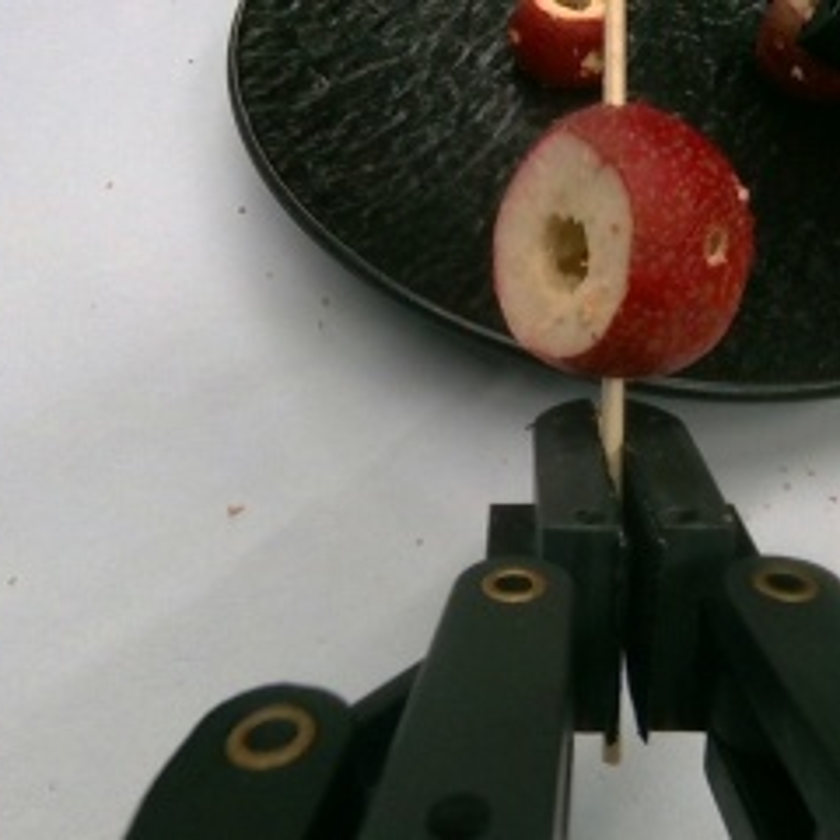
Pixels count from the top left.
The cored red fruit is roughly 2.9cm across.
